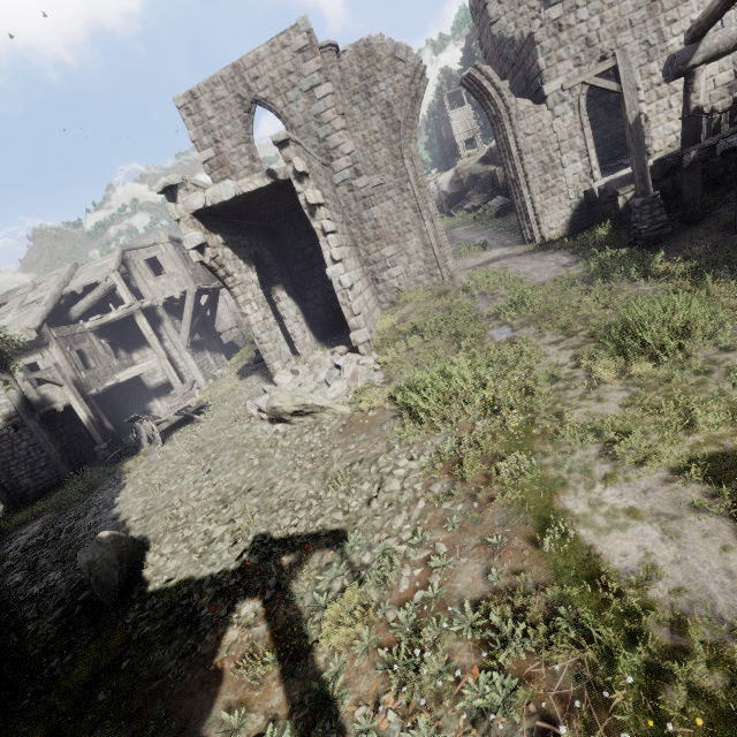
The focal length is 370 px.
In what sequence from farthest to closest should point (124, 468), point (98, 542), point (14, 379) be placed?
point (14, 379)
point (124, 468)
point (98, 542)

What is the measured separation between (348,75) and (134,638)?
57.1 feet

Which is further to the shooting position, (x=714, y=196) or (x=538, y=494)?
(x=714, y=196)

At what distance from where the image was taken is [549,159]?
14.1 meters

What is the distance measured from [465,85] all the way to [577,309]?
36.0 feet

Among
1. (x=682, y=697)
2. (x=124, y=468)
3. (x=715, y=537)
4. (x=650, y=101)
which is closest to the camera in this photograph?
(x=682, y=697)

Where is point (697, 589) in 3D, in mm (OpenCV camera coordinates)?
(2591, 1738, 2904)

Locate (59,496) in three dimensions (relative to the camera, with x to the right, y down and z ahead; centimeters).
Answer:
(-1092, 454, 1302)

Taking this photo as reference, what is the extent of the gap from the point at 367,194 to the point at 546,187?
22.9ft

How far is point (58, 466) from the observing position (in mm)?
15680

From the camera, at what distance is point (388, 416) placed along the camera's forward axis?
7617 mm

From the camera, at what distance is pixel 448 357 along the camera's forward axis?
8.88 meters

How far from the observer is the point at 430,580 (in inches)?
156

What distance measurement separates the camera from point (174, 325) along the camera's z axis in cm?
2045

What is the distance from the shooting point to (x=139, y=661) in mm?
4547

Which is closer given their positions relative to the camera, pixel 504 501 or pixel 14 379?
pixel 504 501

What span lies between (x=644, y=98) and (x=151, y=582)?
65.7 ft

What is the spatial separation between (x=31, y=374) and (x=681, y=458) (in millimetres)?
17804

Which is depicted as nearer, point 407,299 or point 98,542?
point 98,542

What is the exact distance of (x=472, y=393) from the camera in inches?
263

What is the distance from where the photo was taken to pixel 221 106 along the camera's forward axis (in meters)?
14.4

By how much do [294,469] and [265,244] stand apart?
1031 centimetres

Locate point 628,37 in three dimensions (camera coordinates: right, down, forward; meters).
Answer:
(8.95, -11.41, 12.70)
